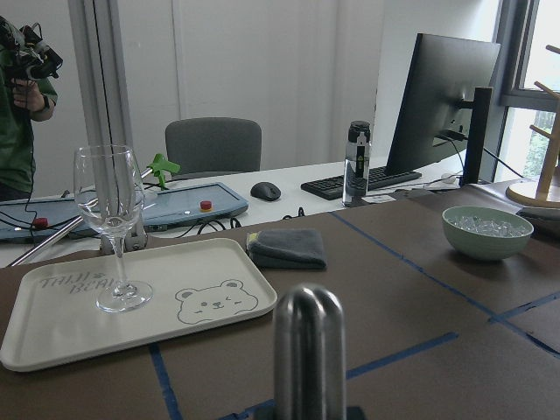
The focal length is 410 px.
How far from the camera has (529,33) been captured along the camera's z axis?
251.6cm

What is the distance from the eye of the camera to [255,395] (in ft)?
1.265

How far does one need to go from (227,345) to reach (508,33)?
2859mm

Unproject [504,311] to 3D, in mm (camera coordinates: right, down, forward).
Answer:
(287, 127, 520)

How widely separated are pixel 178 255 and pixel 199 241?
4.1 centimetres

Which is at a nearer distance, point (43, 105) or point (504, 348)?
point (504, 348)

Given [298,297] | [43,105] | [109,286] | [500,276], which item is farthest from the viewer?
[43,105]

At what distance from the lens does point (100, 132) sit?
1.909 ft

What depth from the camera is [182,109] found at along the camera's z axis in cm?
253.1

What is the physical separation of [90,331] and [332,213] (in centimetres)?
51.5

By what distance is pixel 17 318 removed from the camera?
48.0 centimetres

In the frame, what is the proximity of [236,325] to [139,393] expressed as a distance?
0.133m

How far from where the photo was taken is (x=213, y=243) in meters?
0.677

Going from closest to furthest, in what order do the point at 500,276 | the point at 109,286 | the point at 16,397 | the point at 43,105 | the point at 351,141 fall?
the point at 16,397 → the point at 109,286 → the point at 500,276 → the point at 351,141 → the point at 43,105

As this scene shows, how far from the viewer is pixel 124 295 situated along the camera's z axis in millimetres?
530

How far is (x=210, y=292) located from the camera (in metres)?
0.548

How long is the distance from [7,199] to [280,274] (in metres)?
1.230

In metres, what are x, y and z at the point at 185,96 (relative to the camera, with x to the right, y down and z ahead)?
(-0.589, -0.715, 2.515)

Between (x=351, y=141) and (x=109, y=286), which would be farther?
(x=351, y=141)

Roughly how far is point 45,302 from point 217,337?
238 millimetres

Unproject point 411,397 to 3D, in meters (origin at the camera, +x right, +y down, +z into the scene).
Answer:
(0.125, 0.177, 0.387)

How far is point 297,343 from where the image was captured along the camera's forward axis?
0.110 meters

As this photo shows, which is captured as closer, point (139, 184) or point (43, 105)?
point (139, 184)
